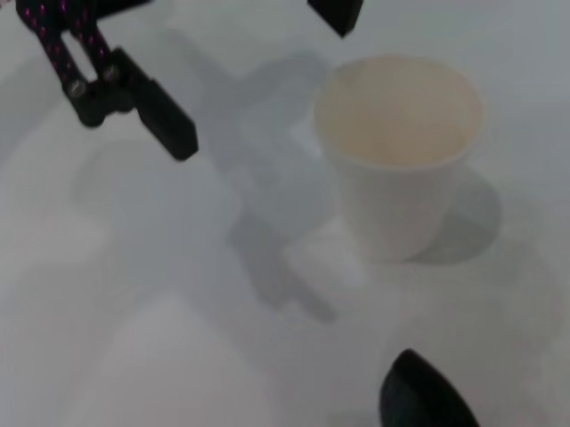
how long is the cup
My estimate is 9.5cm.
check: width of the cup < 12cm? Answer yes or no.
Yes.
